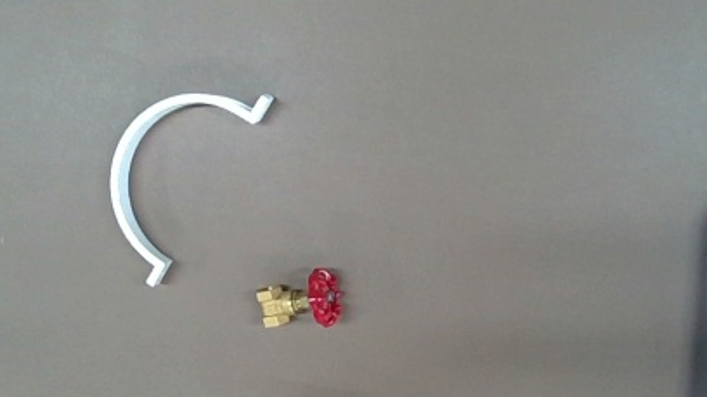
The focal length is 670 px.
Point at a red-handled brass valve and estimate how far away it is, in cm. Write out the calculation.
Position in the image: (279, 302)
Endpoints: (257, 298), (340, 298)
Size in pixels = 340 - 257 = 83 px
Real size ≈ 7.5 cm
Distance = focal length · real size / size in pixels = 670 · 7.5 / 83 = 60.5 cm
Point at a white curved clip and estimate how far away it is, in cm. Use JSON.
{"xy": [160, 262], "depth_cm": 60.3}
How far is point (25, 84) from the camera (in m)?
0.602
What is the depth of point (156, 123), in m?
0.602
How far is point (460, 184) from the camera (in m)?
0.596
